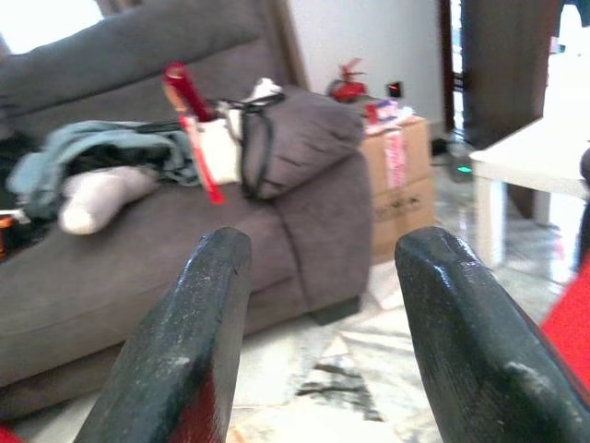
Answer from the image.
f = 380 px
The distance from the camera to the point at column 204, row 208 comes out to 0.82 m.
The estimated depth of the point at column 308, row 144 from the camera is 0.74 m.
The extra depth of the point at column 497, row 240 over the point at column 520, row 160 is 0.14 m.
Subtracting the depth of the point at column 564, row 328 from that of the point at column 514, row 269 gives 0.58 m.
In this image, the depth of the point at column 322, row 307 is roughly 0.95 m.
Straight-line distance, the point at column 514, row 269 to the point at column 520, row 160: 0.31 m.
